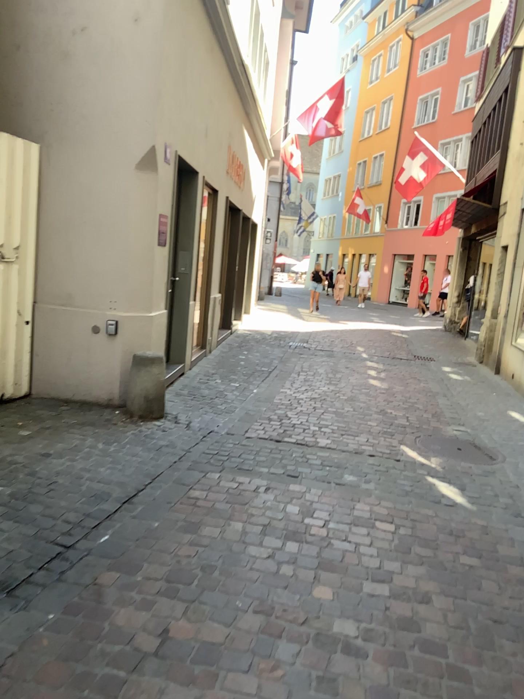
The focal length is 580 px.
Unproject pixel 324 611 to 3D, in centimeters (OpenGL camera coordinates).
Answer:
(25, -108, -238)

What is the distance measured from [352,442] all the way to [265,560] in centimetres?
217

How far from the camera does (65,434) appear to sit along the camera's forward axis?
425cm

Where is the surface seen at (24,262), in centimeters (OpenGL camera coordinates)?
(-203, 72, -493)

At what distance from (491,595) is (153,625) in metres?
1.54

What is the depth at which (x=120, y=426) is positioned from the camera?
182 inches

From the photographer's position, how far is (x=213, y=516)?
10.4 ft

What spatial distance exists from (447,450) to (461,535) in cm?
162

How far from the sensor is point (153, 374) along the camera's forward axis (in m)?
4.85

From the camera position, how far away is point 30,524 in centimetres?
288

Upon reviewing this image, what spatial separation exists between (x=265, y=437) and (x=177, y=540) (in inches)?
77.2

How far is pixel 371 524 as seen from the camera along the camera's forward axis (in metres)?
3.27

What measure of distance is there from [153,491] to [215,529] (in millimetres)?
592

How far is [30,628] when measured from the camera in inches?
83.8

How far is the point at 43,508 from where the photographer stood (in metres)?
3.06

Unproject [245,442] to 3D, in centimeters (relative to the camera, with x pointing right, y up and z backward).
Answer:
(-14, -75, -458)

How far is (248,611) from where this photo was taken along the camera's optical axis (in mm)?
2332

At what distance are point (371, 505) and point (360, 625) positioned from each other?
4.19 feet
